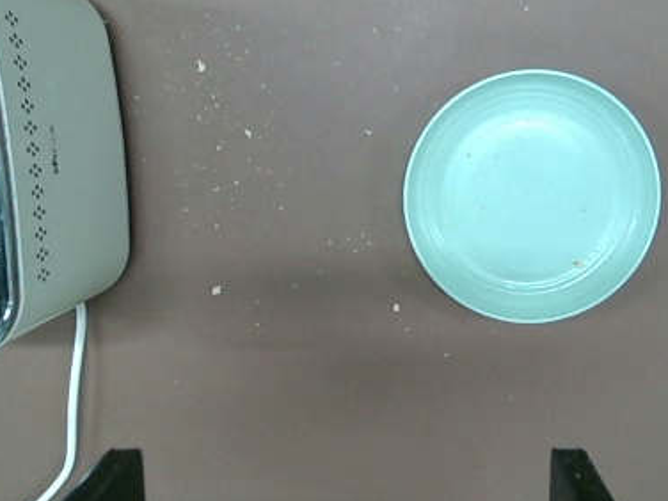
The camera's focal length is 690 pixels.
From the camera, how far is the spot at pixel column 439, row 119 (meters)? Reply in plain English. The spot at pixel column 439, row 119 is at a depth of 0.520m.
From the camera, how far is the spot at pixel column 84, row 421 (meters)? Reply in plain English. The spot at pixel column 84, row 421 is at a depth of 0.629m.
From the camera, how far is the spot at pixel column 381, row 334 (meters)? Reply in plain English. The spot at pixel column 381, row 334 is at a depth of 0.580m.
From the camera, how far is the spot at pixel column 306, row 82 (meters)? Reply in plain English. The spot at pixel column 306, row 82 is at a depth of 0.547m.
